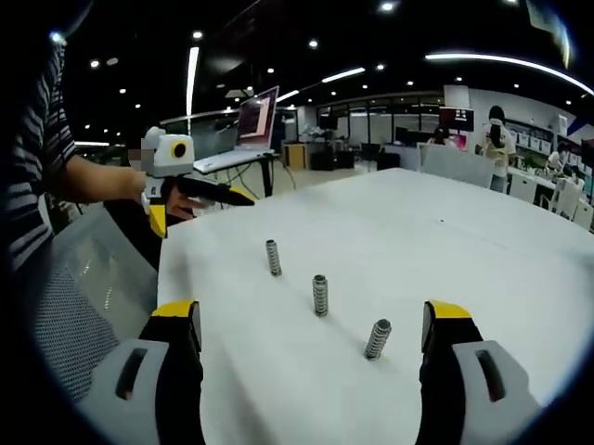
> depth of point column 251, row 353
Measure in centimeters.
That's 16.5 centimeters.
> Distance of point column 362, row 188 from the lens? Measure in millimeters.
Maybe 709 millimeters.
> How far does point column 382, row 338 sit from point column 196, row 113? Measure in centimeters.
About 596.2 centimeters apart.
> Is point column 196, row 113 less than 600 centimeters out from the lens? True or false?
True
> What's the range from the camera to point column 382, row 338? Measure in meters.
Roughly 0.135 meters from the viewpoint.
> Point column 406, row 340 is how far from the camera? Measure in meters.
The depth is 0.160 meters.
